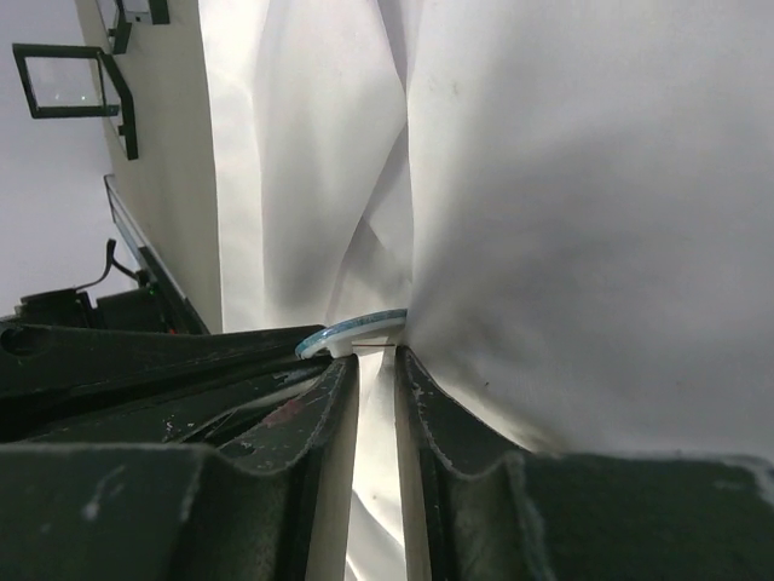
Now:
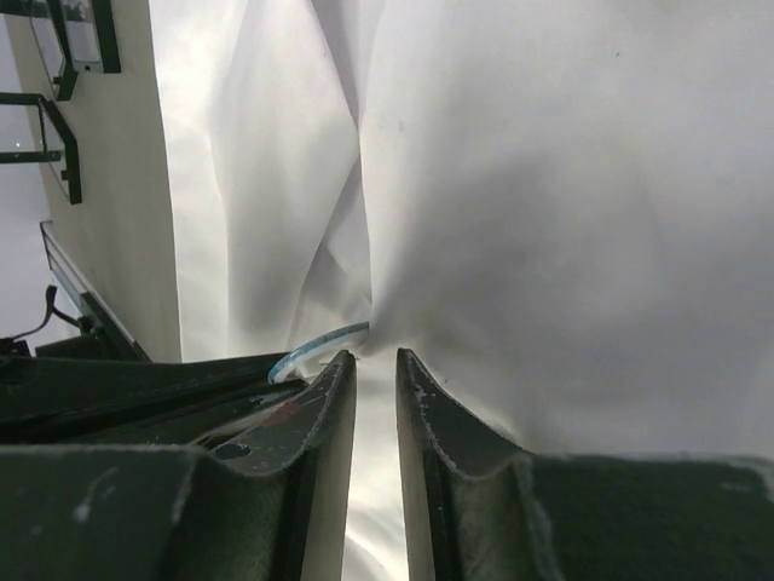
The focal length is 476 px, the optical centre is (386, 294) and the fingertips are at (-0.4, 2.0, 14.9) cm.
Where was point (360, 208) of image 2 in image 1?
[406, 180]
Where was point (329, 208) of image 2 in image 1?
[372, 179]
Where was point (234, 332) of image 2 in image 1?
[269, 305]
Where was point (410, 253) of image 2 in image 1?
[459, 237]
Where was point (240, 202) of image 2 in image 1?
[275, 171]
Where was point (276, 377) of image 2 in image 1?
[304, 352]
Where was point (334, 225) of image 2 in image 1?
[376, 199]
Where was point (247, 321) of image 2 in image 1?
[282, 296]
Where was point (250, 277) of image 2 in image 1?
[285, 252]
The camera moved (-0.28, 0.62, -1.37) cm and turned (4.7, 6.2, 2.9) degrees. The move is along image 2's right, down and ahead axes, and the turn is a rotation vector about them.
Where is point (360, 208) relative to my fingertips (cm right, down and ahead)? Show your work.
Match in image 1: (406, 180)
Lens distortion: small
Without the rotation = (406, 180) rotated by (-4.7, -6.2, -2.9) degrees = (350, 221)
Parallax in y = 221 − 208 = 13 px
Pixels from centre = 221 − 294 = -73 px
Depth = (focal length × move down − pixels from centre × move ahead) / parallax = (476 × 0.62 − (-73) × (-1.37)) / 13 = (295.12 − 100.01) / 13 = 195.11 / 13 = 15.0 cm
Right of the camera = (x − centre x) × depth / focal length = (360 − 386) × 15.0 / 476 = -0.8 cm
Down from the camera = (y − centre y) × depth / focal length = (208 − 294) × 15.0 / 476 = -2.7 cm
From the fingertips = (right, down, depth) − fingertips = (-0.8, -2.7, 15.0) − (-0.4, 2.0, 14.9) = (-0.4, -4.7, 0.1) cm
Is that point where the fingertips would close? no
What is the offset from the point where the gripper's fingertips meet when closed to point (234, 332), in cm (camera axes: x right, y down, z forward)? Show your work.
Match in image 1: (269, 305)
Lens distortion: small, but the point shifts too little to triangulate reliably
Depth by eye ≈ 17.8 cm
Right of the camera = (x − centre x) × depth / focal length = (234 − 386) × 17.8 / 476 = -5.7 cm
Down from the camera = (y − centre y) × depth / focal length = (332 − 294) × 17.8 / 476 = 1.4 cm
From the fingertips = (right, down, depth) − fingertips = (-5.7, 1.4, 17.8) − (-0.4, 2.0, 14.9) = (-5.3, -0.6, 2.9) cm
Is that point where the fingertips would close? no
